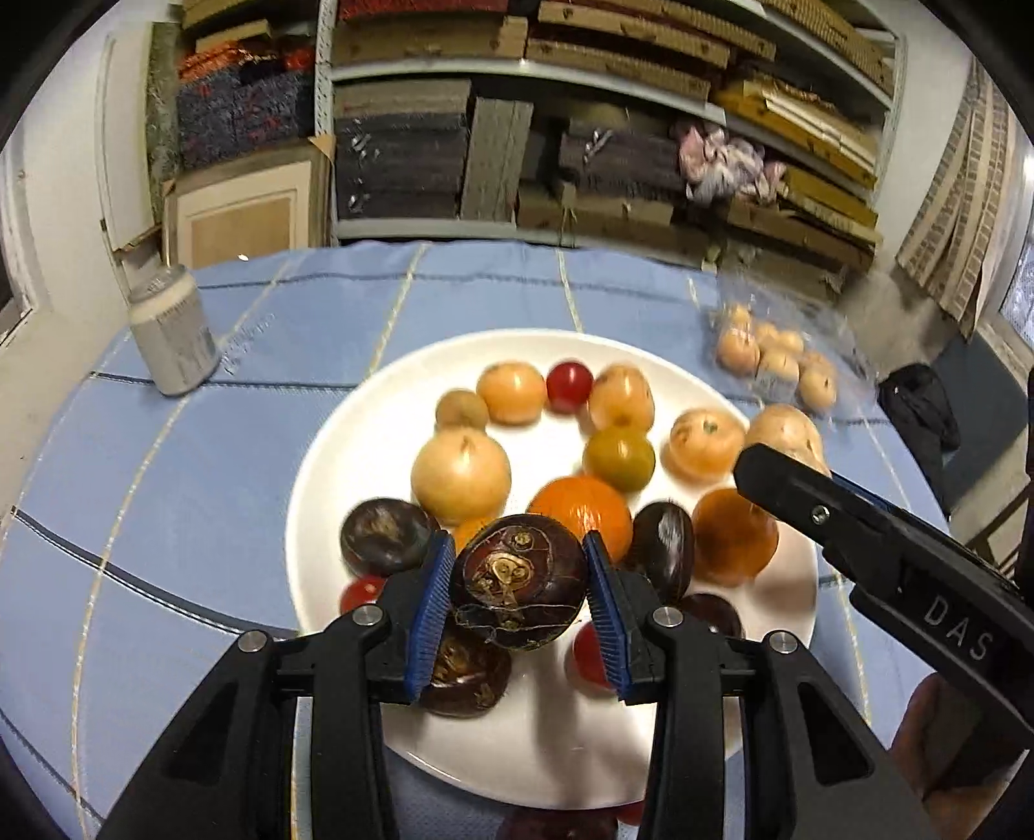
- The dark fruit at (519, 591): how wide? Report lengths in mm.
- 38 millimetres
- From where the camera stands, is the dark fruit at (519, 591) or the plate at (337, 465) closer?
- the dark fruit
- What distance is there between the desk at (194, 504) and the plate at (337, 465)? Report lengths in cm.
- 11 centimetres
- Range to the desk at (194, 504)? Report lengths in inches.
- 7 inches
